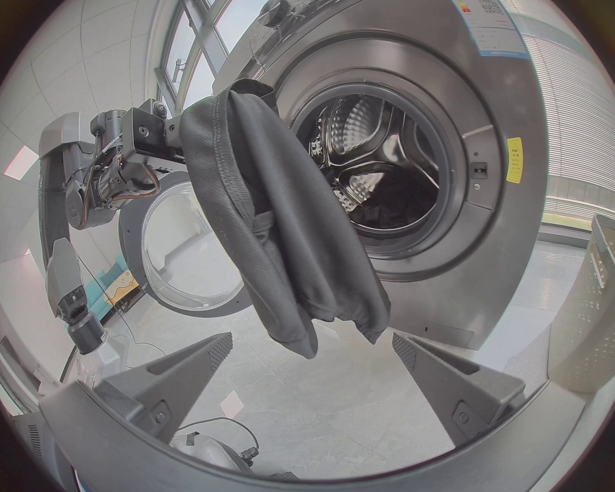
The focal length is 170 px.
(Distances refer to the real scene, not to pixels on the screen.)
Between the point at (x=288, y=105) and the point at (x=415, y=252), the distance is 35.9 cm.
Looking through the camera, the point at (x=415, y=252) is about 28.3 cm away.
Seen from the camera, the point at (x=288, y=105) lies at a depth of 26.1 cm.
The camera is separated from the point at (x=430, y=245) by 25.5 cm.
From the viewpoint of this photo, the point at (x=384, y=123) is 39.8 cm away.
The camera sees the point at (x=223, y=372) at a depth of 56.0 cm.
The vector from the point at (x=197, y=137) to the point at (x=398, y=116) has a length of 50.5 cm.
Of the point at (x=398, y=116) and the point at (x=197, y=137), the one with the larger depth is the point at (x=398, y=116).
